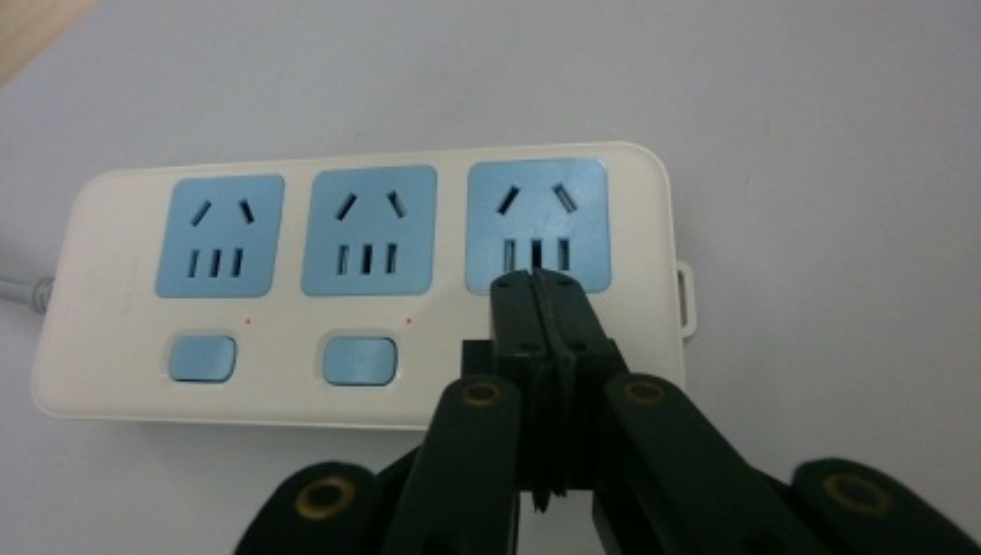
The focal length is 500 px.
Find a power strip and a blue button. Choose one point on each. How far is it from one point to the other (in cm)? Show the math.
Power strip: at (271, 299), depth ≈ 12.7 cm
Blue button: at (202, 352), depth ≈ 12.6 cm
Offset across the image ≈ 2.2 cm
Depth offset = 12.7 − 12.6 = 0.1 cm
Total distance = √(offset across the image² + depth offset²) = √(2.2² + 0.1²) = 2.2 cm
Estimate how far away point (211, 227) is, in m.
0.135
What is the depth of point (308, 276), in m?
0.127
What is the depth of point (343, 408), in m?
0.118
